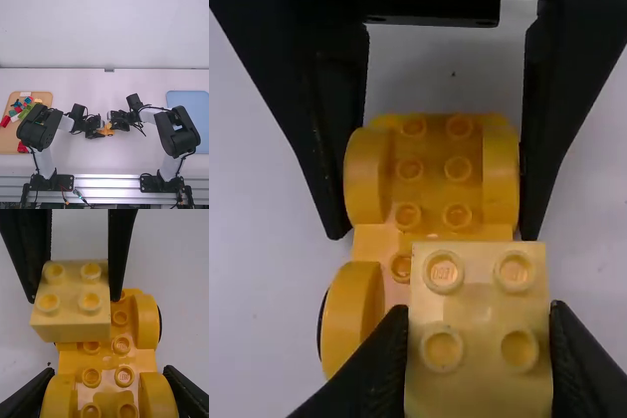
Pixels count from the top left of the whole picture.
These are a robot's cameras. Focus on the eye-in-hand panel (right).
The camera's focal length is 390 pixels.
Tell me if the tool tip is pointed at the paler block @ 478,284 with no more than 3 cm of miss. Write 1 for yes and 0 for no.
1
